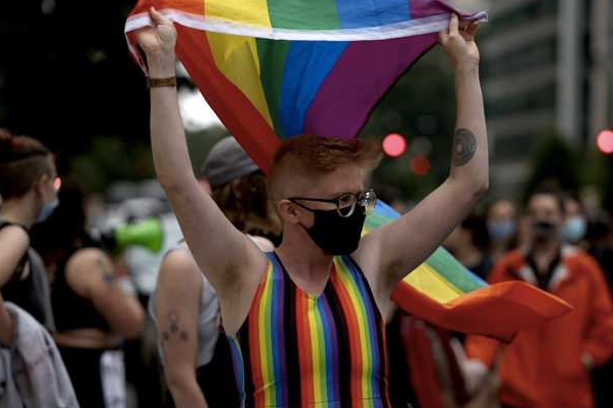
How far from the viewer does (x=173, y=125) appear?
318cm

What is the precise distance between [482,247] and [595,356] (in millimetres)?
2314

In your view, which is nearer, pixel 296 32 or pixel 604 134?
pixel 296 32

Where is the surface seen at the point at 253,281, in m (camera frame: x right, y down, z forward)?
(-0.15, 0.22, 3.23)

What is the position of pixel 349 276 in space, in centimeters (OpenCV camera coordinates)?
(12, 21, 336)

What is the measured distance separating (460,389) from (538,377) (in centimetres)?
67

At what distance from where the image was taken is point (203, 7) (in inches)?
138

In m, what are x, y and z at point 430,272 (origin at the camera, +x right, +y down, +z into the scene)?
(0.46, 0.25, 4.30)

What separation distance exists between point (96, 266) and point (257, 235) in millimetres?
1436

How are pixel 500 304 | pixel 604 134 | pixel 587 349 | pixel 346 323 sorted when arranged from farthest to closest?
pixel 604 134 > pixel 587 349 > pixel 500 304 > pixel 346 323

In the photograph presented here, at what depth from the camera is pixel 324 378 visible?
3186 millimetres

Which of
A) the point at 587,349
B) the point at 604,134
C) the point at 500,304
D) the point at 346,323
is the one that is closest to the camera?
the point at 346,323

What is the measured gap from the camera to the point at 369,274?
3.40 metres

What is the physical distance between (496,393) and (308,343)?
5.22 metres

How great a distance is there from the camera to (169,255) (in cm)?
427

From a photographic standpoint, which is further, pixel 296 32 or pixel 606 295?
pixel 606 295

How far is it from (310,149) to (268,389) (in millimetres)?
683

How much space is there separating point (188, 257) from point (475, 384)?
12.3ft

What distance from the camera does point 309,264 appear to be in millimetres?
3338

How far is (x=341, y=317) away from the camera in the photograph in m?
3.24

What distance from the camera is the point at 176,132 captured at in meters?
3.18

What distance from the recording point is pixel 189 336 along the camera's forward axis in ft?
13.8

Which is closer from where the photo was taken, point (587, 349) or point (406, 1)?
point (406, 1)
